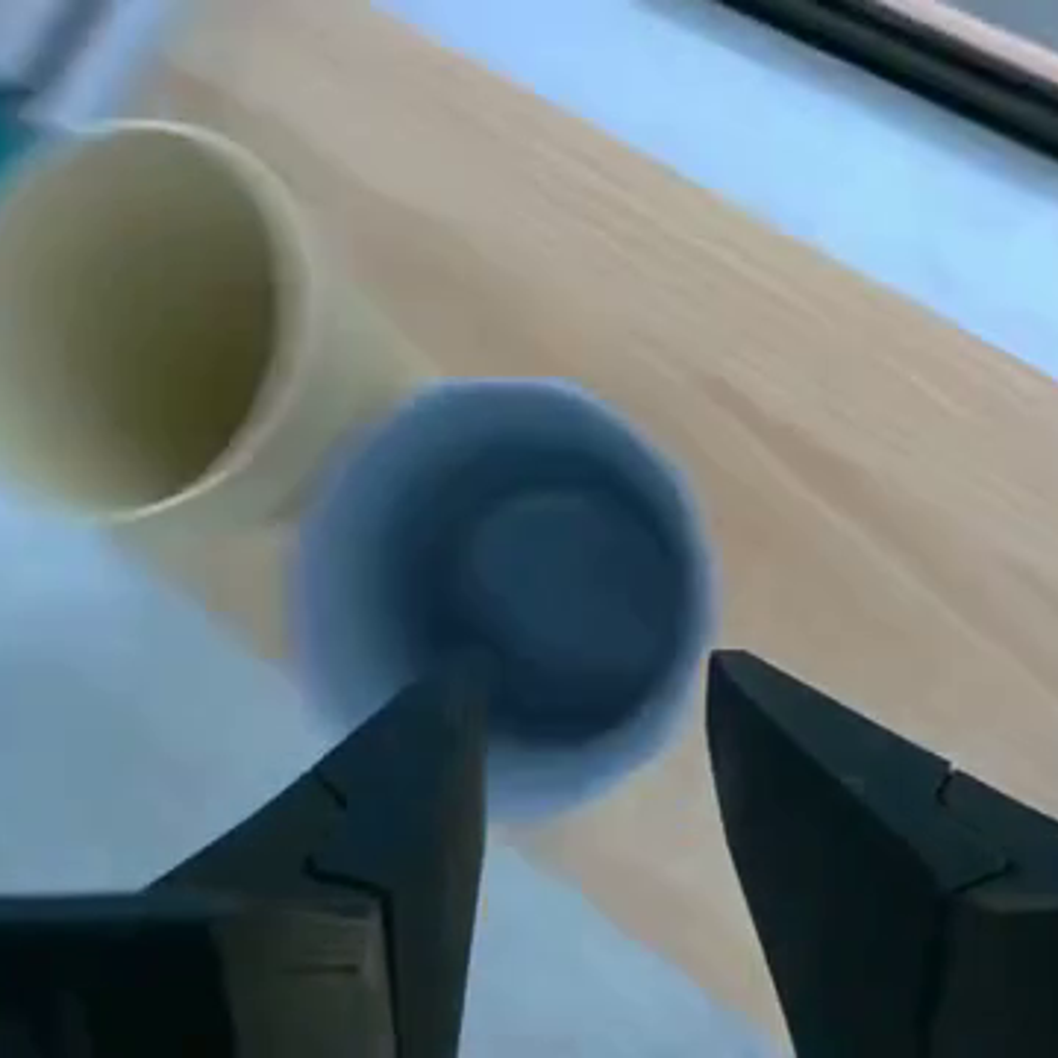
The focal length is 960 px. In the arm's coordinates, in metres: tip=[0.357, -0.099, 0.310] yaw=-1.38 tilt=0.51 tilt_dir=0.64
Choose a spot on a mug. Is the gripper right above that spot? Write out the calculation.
Mug: pixel (166, 354)
Where the gripper would land: (727, 640)
Gap right in the image ≈ -0.115 m
Gap up in the image ≈ 0.067 m
Image right, in the arm's axes = (cos(yaw), sin(yaw)) = (cos(-1.38), sin(-1.38)) = (0.190, -0.982)
Image up, in the arm's axes = (-sin(yaw), cos(yaw)) = (0.982, 0.190)
Move = gap right · image right + gap up · image up = -0.115 · (0.190, -0.982) + 0.067 · (0.982, 0.190) = (0.044, 0.126) m
New position = tip + move = (0.357, -0.099) + (0.044, 0.126) = (0.401, 0.027) m
Length of the move = √(0.044² + 0.126²) = 0.133 m
Lined up (within 0.02 m)? 0.133 ≥ 0.02, so no
